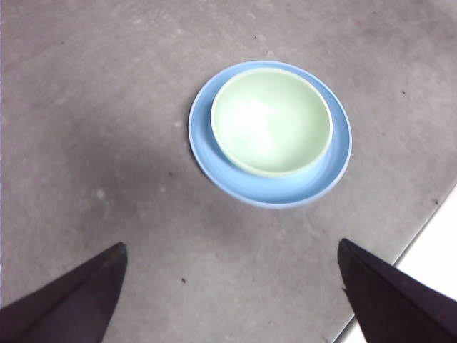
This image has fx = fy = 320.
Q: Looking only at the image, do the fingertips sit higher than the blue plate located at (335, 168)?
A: No.
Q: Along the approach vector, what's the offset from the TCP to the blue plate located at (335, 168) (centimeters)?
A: Something like 26.2 cm.
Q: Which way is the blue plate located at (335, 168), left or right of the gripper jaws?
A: From what I can see, right.
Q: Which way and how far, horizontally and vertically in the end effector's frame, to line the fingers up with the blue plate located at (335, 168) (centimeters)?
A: The gripper should go 12.1 cm to the right and 6.1 cm down.
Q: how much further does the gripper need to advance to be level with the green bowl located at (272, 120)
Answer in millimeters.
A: Still 314 mm.
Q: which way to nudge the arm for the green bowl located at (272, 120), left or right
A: The answer is right.
